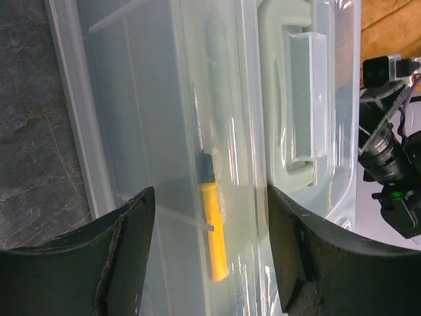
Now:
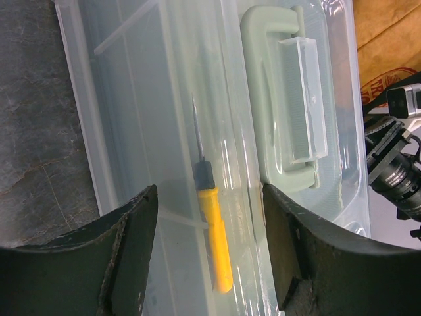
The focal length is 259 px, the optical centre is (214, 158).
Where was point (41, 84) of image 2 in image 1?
[46, 27]
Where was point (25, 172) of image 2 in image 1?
[28, 119]
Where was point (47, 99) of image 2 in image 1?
[52, 44]
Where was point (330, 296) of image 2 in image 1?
on the gripper
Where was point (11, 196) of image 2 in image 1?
[13, 142]
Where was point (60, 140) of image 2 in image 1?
[64, 90]
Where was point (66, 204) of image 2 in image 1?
[67, 156]
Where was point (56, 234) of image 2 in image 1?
[57, 185]
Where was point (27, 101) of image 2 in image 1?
[32, 44]
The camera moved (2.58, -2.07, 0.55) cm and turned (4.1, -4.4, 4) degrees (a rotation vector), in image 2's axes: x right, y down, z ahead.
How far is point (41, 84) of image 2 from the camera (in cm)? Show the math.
Match in image 1: (46, 27)
Lens distortion: small
Corrected for the turn = (46, 27) rotated by (-4.1, 4.4, -4) degrees = (70, 65)
Disparity in x = 70 - 41 = 29 px
Pixels from centre = 70 - 214 = -144 px
Depth = (focal length * move right - pixels from centre * move ahead) / disparity = (259 * 2.58 - (-144) * 0.55) / 29 = (668.22 - (-79.2)) / 29 = 747.42 / 29 = 25.8 cm
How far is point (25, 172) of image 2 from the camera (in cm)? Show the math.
Match in image 1: (28, 119)
Lens distortion: small
Corrected for the turn = (28, 119) rotated by (-4.1, 4.4, -4) degrees = (56, 151)
Disparity in x = 56 - 25 = 31 px
Pixels from centre = 56 - 214 = -158 px
Depth = (focal length * move right - pixels from centre * move ahead) / disparity = (259 * 2.58 - (-158) * 0.55) / 31 = (668.22 - (-86.9)) / 31 = 755.12 / 31 = 24.4 cm
